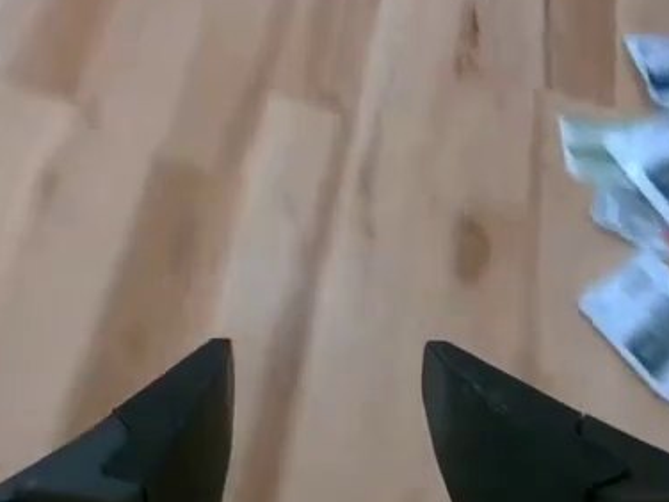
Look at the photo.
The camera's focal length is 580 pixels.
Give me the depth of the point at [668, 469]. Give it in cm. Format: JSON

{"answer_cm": 6.4}

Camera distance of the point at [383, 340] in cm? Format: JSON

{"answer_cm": 24.4}

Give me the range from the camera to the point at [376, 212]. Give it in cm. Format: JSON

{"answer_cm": 26.6}

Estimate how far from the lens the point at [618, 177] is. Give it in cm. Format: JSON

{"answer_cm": 29.6}

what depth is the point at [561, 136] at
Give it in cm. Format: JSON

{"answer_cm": 30.2}

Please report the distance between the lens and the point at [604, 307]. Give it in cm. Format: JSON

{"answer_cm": 26.8}

